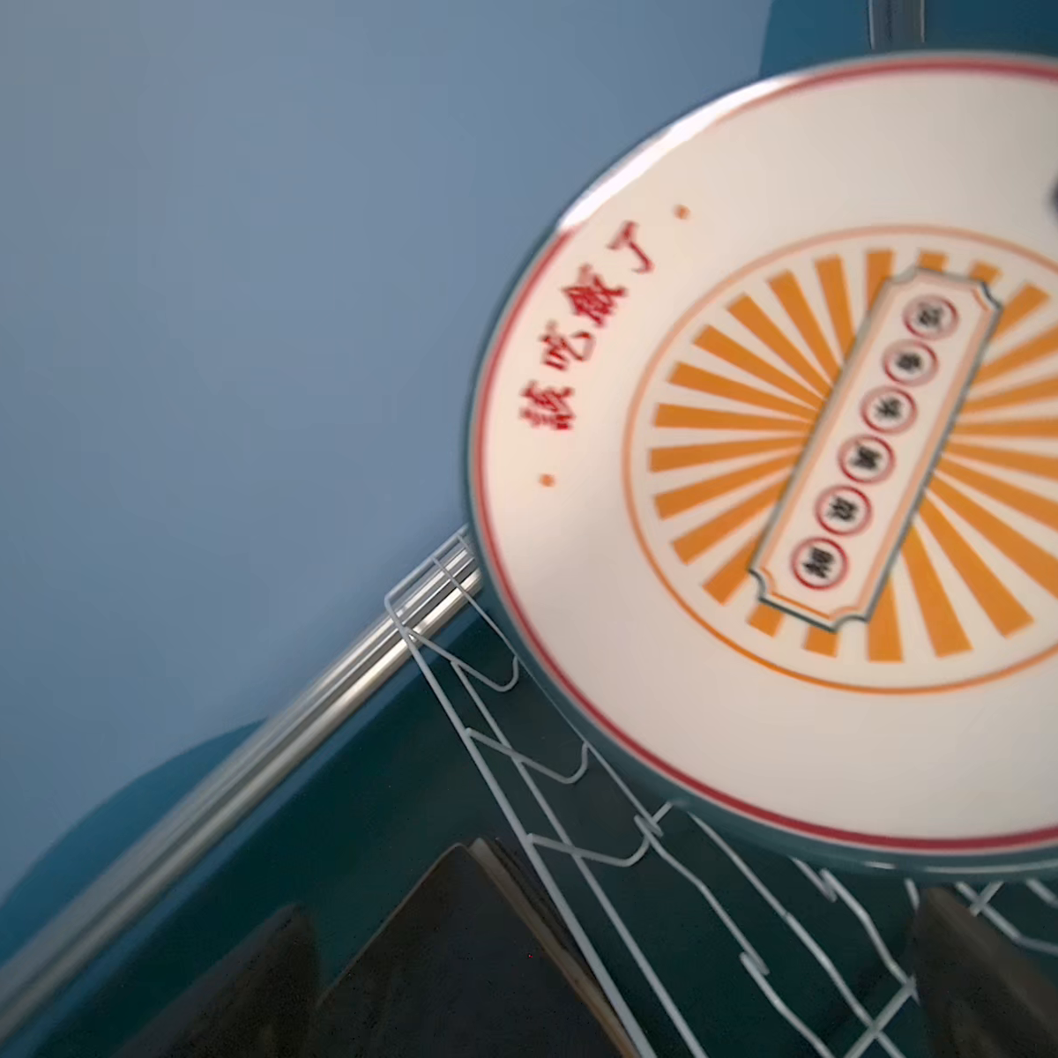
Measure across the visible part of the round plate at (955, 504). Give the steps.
Physical span ≈ 18.8 cm
Edges: (907, 56), (1001, 870)
Span in pixels = √((1001 − 907)² + (870 − 56)²) = 819 px
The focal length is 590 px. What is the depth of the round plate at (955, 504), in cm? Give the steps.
Depth = focal length × physical span ÷ span in pixels = 590 × 18.8 ÷ 819 = 13.5 cm
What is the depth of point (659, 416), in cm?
16.2
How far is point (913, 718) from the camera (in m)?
0.121
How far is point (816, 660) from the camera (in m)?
0.131
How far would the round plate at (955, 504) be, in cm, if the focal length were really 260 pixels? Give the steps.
Depth = focal length × physical span ÷ span in pixels = 260 × 18.8 ÷ 819 = 6.0 cm
